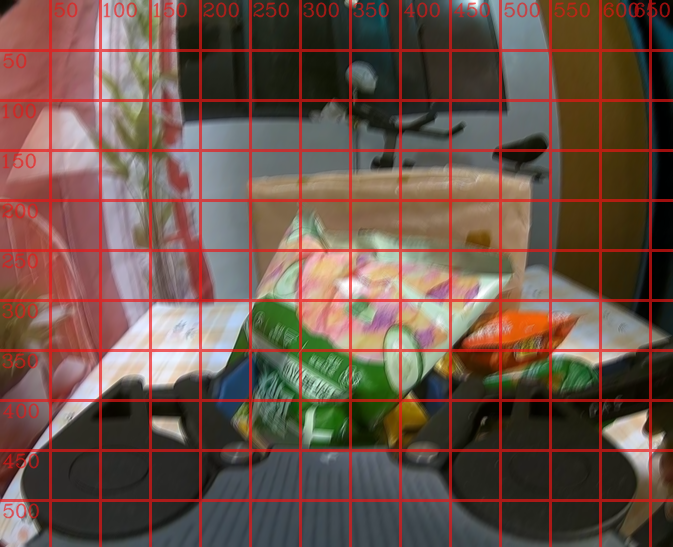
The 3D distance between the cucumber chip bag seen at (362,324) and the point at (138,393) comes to 3.2 inches.
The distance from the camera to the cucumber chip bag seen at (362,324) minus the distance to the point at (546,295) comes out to -14.6 inches.
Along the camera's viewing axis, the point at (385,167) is 54.9 inches out.
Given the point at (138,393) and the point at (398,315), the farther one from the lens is the point at (398,315).
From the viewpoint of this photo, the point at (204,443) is 2.4 inches away.
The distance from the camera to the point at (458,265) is 4.9 inches.
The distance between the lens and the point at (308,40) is 59.1 inches.
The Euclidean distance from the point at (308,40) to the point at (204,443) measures 82.9 inches.
